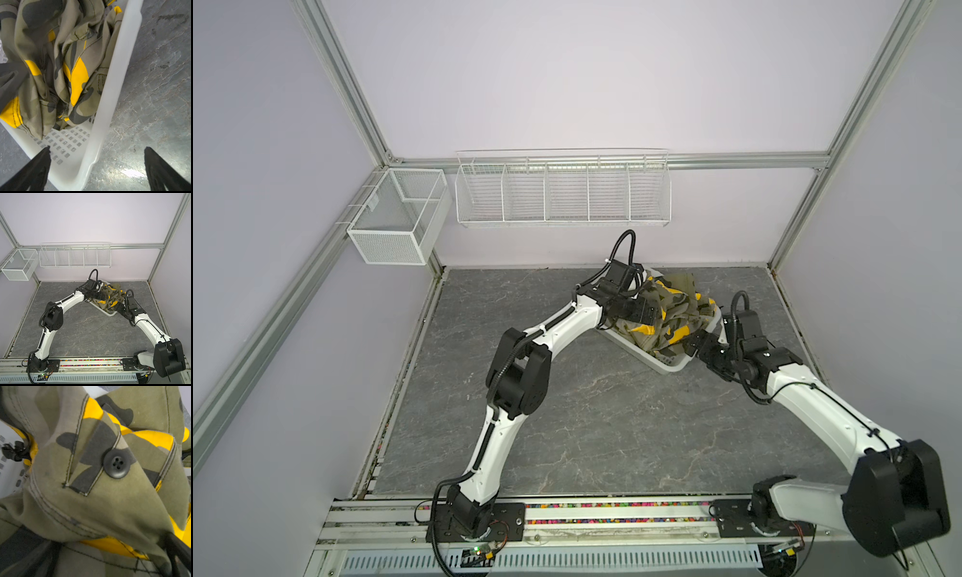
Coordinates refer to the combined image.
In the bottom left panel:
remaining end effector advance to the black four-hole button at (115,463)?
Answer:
7 mm
